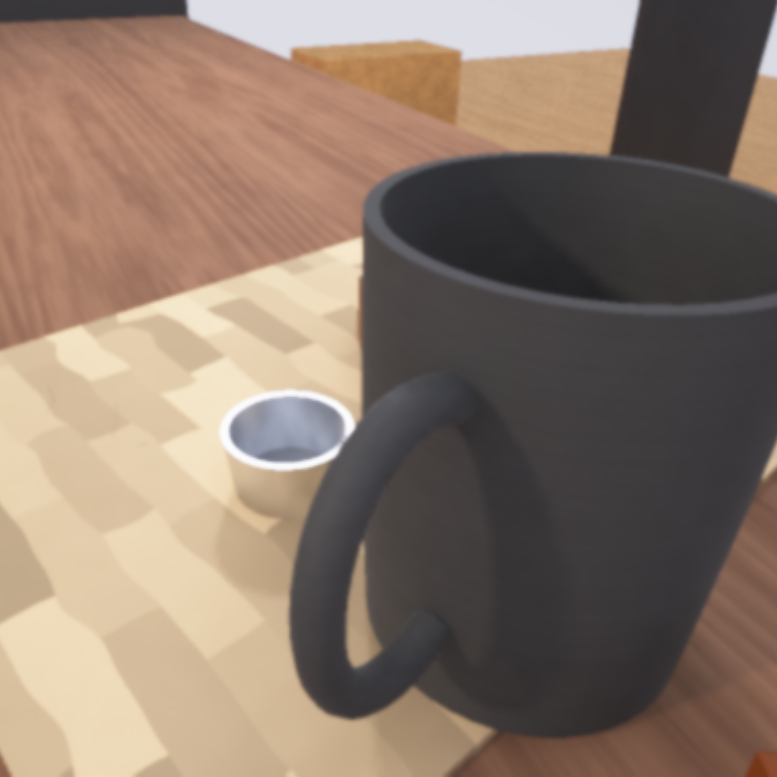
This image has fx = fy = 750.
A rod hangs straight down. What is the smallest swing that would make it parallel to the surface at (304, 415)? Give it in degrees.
6
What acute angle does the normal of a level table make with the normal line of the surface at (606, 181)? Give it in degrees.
90
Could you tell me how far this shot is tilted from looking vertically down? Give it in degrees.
58
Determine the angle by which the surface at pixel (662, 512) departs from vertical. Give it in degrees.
1
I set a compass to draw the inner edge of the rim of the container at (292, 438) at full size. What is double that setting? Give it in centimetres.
4.0
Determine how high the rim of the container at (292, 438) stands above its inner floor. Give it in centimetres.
2.1
